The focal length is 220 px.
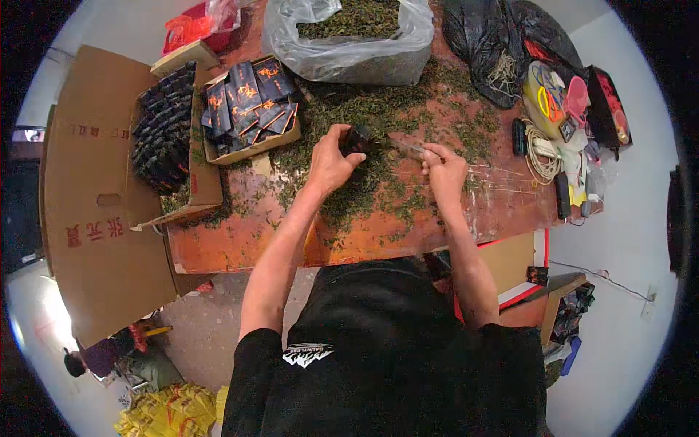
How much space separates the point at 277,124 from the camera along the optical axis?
1.301 ft

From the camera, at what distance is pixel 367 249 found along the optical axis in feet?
1.687

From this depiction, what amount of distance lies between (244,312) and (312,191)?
225 mm

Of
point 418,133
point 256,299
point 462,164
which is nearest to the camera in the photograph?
point 256,299

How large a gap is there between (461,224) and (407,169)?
201 millimetres

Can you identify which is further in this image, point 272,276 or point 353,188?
point 353,188

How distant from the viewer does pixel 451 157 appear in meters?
0.347

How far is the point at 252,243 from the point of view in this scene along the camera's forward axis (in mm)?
517

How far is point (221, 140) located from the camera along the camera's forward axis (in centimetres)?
45.4

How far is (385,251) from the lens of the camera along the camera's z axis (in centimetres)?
51.2

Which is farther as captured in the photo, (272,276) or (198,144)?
(198,144)

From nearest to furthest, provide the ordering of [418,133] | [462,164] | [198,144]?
[462,164], [198,144], [418,133]

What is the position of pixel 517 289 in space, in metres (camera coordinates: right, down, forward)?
(0.793, 0.314, 0.749)

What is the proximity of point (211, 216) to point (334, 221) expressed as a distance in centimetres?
32.1

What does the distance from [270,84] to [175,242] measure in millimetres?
510

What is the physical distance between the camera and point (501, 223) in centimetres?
50.2

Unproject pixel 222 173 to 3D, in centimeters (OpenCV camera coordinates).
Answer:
(-30.2, -11.7, 49.2)

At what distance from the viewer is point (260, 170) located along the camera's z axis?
486mm

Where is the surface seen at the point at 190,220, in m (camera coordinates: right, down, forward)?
(-0.417, 0.001, 0.505)

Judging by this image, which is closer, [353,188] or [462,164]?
[462,164]

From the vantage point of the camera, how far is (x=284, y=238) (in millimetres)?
342

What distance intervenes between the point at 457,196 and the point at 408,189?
0.161 meters

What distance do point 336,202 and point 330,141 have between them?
0.159m
